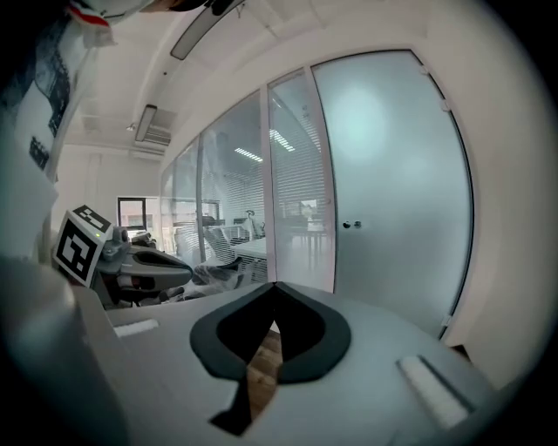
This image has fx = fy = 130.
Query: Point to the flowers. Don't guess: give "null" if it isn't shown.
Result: null
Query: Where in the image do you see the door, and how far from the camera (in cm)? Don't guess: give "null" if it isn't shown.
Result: (392, 192), 54.2 cm
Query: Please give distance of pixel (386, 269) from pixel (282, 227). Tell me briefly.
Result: It's about 66.4 cm.
